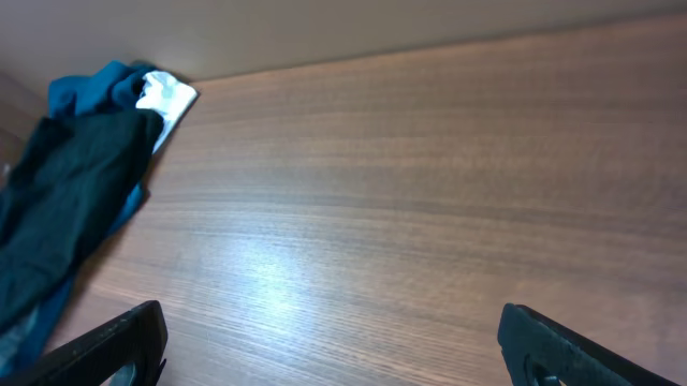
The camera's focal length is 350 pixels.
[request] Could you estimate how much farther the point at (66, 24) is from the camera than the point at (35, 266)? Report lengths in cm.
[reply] The gap is 8.1 centimetres.
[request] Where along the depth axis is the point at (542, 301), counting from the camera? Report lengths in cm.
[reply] Roughly 27.6 centimetres from the viewpoint.
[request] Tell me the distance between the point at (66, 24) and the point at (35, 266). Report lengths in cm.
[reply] approx 38.1 centimetres
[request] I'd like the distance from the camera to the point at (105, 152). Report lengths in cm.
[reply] Depth: 53.1 centimetres.
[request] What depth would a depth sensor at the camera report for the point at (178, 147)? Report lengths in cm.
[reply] The point at (178, 147) sits about 55.8 centimetres away.
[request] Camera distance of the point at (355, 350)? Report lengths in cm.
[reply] It's roughly 31.3 centimetres from the lens.
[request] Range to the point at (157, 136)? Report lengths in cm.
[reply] It's roughly 57.3 centimetres from the lens.
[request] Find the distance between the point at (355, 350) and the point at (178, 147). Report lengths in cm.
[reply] Straight line: 42.5 centimetres.
